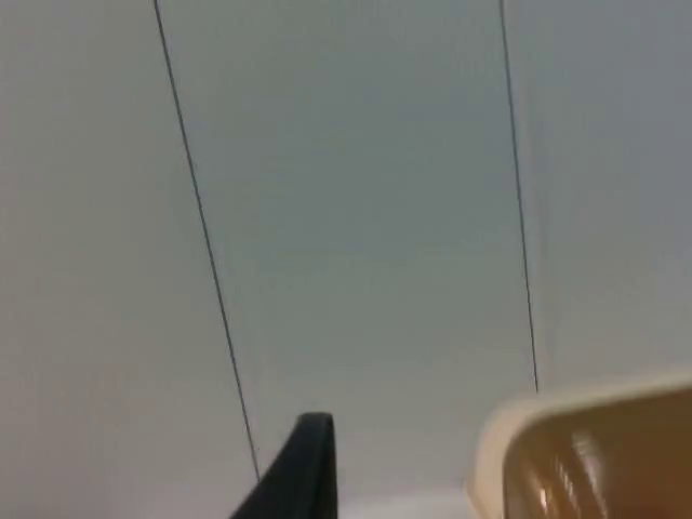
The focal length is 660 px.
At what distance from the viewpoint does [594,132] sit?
33.18 inches

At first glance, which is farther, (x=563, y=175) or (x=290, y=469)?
(x=563, y=175)

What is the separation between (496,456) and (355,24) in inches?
20.06

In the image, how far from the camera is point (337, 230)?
832 millimetres

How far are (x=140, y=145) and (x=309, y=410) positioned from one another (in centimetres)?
40.0

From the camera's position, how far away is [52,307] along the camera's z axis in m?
0.814

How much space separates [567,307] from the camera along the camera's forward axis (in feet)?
2.938

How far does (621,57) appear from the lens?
82.6 centimetres

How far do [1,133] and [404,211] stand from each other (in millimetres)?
479

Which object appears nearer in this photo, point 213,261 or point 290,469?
point 290,469

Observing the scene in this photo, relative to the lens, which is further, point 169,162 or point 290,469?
point 169,162

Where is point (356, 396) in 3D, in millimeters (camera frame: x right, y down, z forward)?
(8, 168, 891)

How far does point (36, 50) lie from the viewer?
749mm

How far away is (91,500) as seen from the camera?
88.6 centimetres

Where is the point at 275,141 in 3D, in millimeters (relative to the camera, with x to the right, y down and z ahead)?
(-90, -157, 798)

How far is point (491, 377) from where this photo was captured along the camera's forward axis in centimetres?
90.8

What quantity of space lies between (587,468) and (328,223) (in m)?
0.402

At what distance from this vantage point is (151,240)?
80.8 cm

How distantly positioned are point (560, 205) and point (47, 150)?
2.066 feet

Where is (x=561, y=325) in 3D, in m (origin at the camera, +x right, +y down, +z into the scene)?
(0.286, 0.074, 0.901)

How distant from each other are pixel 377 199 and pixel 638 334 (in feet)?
1.352
